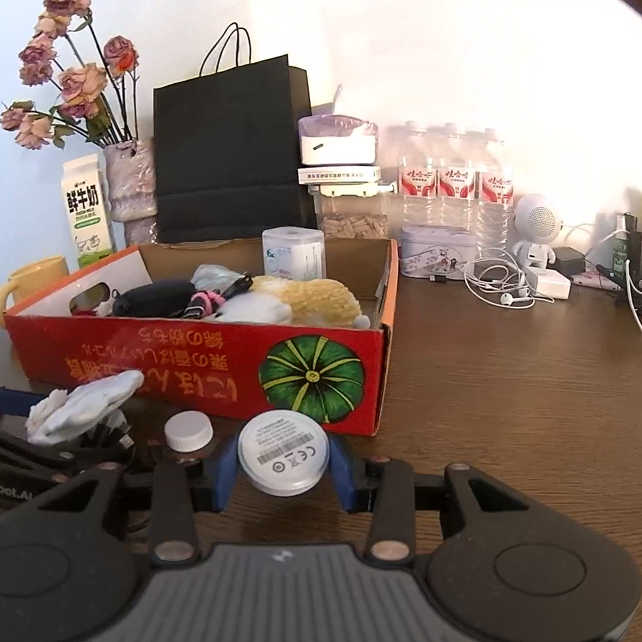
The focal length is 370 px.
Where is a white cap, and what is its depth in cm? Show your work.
Pixel: (189, 429)
Opposite edges: (165, 437), (211, 424)
Size in pixels = √((211 - 165)² + (437 - 424)²) = 48 px
Physical size ≈ 3.0 cm
Depth = focal length · physical size / size in pixels = 370 · 3.0 / 48 = 23.1 cm
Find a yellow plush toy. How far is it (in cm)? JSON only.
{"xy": [312, 296], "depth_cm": 28.1}
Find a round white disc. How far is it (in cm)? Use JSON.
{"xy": [282, 453], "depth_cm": 13.3}
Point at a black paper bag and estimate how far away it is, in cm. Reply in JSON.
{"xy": [233, 153], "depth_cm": 49.3}
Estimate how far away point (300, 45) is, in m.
0.462
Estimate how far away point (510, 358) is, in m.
0.280
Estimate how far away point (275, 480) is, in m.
0.123
